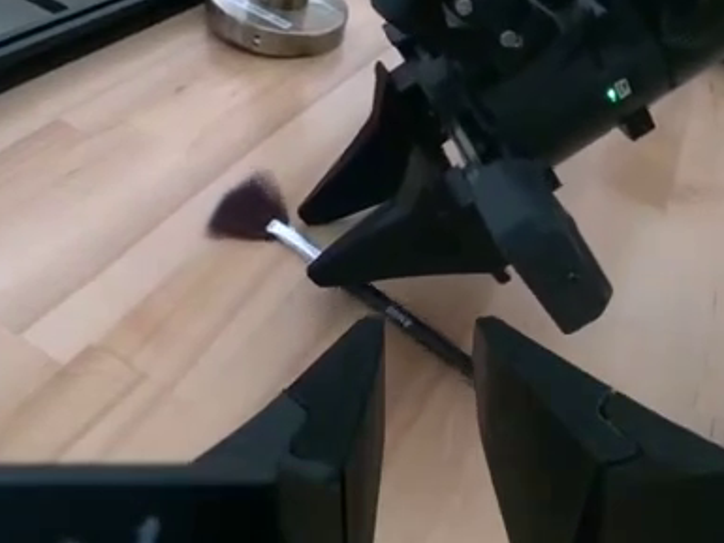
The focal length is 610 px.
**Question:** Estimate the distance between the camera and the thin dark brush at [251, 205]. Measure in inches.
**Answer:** 11.5 inches from the camera.

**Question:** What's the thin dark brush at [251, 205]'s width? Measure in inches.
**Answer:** Maybe 1.3 inches.

